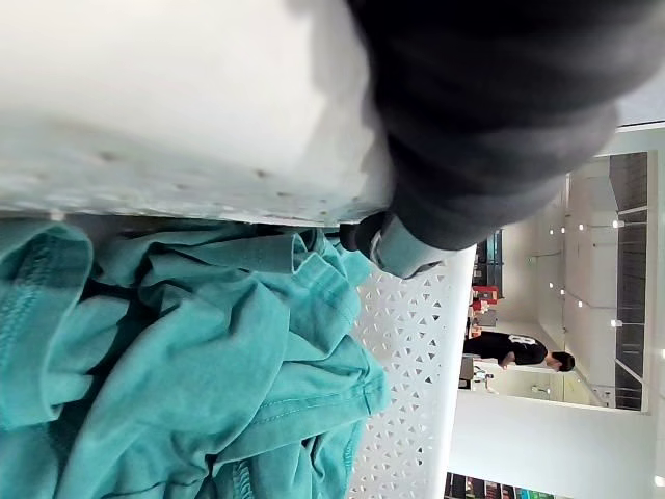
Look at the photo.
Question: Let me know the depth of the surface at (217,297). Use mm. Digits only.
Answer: 136

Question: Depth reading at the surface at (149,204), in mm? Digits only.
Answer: 85

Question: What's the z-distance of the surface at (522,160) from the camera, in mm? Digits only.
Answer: 52

